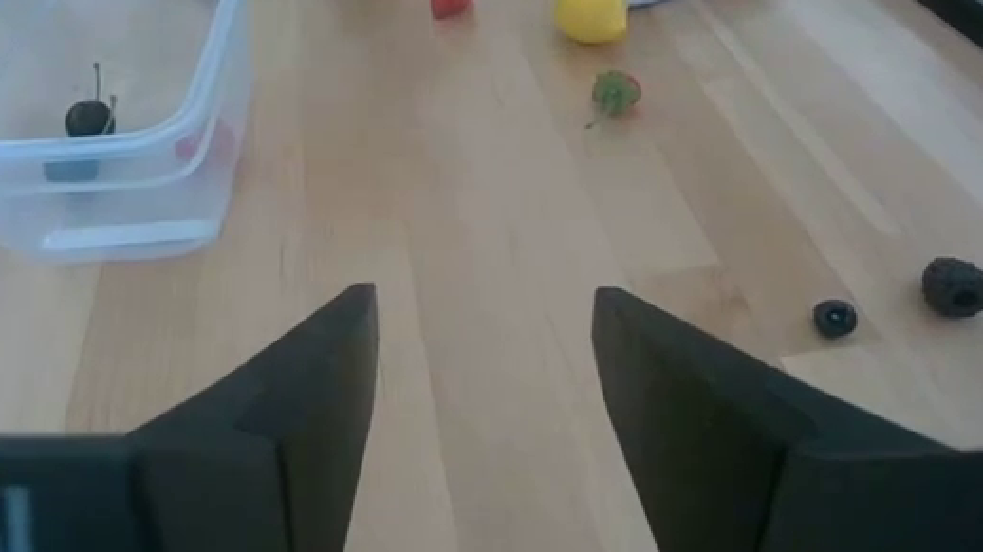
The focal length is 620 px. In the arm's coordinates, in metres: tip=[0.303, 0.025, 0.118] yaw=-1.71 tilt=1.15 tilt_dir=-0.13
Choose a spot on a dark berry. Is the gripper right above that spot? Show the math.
Dark berry: at (957, 283)
Spot straight below the gripper: (474, 547)
Error right in the picture: about 0.194 m
Error up in the picture: about 0.089 m
Picture right, in the arm's axes = (cos(yaw), sin(yaw)) = (cos(-1.71), sin(-1.71)) = (-0.139, -0.990)
Picture up, in the arm's axes = (-sin(yaw), cos(yaw)) = (0.990, -0.139)
Move = error right * picture right + error up * picture up = 0.194 * (-0.139, -0.990) + 0.089 * (0.990, -0.139) = (0.061, -0.204) m
Target = tip + move = (0.303, 0.025) + (0.061, -0.204) = (0.364, -0.179) m
Distance to move = sqrt(0.061^2 + (-0.204)^2) = 0.213 m
Lined up (within 0.02 m)? 0.213 >= 0.02, so no
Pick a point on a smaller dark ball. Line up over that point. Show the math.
Smaller dark ball: at (835, 317)
Spot straight below the gripper: (474, 547)
Error right in the picture: about 0.147 m
Error up in the picture: about 0.082 m
Picture right, in the arm's axes = (cos(yaw), sin(yaw)) = (cos(-1.71), sin(-1.71)) = (-0.139, -0.990)
Picture up, in the arm's axes = (-sin(yaw), cos(yaw)) = (0.990, -0.139)
Move = error right * picture right + error up * picture up = 0.147 * (-0.139, -0.990) + 0.082 * (0.990, -0.139) = (0.061, -0.157) m
Target = tip + move = (0.303, 0.025) + (0.061, -0.157) = (0.364, -0.132) m
Distance to move = sqrt(0.061^2 + (-0.157)^2) = 0.168 m
Lined up to begin with (within 0.02 m)? 0.168 >= 0.02, so no
